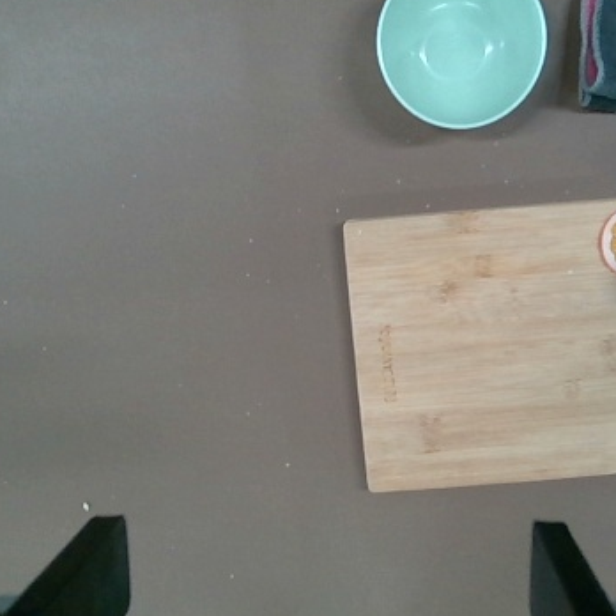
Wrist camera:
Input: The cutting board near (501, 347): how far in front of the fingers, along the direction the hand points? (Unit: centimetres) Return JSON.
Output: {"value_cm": 40.4}
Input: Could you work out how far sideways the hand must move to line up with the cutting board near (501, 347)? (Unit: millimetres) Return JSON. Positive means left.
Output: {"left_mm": -115}
